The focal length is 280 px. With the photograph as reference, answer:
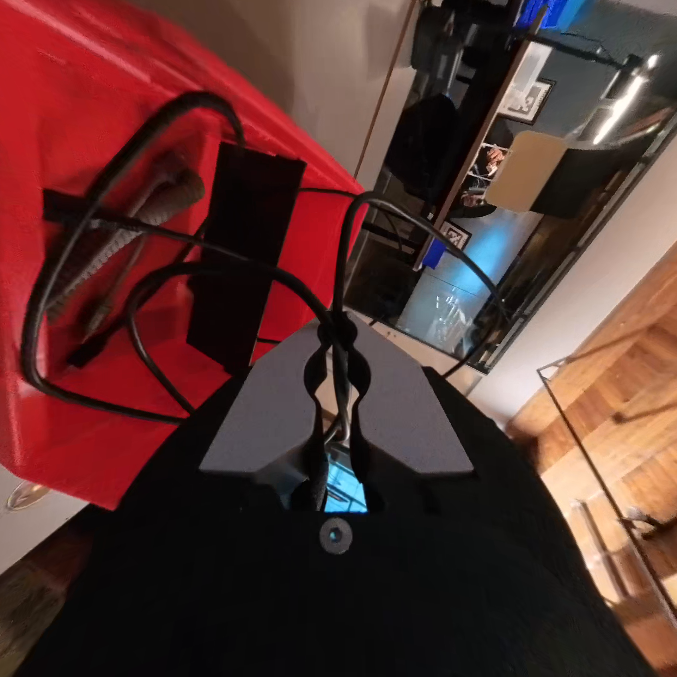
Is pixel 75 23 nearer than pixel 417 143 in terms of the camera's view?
Yes

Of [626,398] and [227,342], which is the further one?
[626,398]

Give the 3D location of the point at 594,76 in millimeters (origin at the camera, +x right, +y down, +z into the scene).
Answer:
(2451, -2509, 2722)

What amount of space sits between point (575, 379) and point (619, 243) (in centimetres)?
163.8

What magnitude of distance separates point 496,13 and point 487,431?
7.524 ft

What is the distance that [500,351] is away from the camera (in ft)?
12.984

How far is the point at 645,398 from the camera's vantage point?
2.392 meters

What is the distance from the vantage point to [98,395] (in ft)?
0.666

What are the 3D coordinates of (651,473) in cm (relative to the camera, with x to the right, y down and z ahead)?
(270.5, 116.4, 245.2)

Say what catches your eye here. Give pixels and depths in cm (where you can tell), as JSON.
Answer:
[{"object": "red bin", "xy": [110, 91], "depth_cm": 15.3}, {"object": "black cable", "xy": [339, 278]}]

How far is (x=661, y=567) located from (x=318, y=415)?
3.536 meters

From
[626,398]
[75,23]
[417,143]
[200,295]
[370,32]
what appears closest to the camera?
[75,23]

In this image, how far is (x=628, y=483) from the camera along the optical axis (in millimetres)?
2595

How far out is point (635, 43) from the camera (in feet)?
8.466

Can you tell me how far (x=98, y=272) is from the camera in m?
0.189

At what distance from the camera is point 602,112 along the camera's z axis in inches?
49.63

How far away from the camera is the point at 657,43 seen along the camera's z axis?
2.543m

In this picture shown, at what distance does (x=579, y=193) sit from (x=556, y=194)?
0.094m
